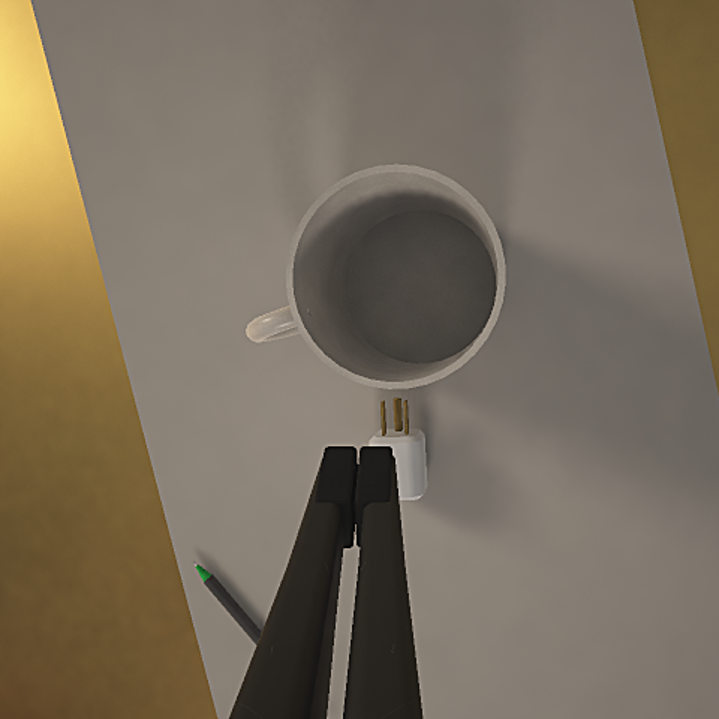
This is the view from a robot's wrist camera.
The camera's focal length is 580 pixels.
* **Wrist image vertical direction from the gripper's centerline for the surface at (234, 134):** up
* **remaining stroke from the fingertips to the pen:** 0.143 metres
* **the pen sideways distance from gripper:** left 0.096 metres
* **the surface at (679, 614) left-right relation to gripper:** right
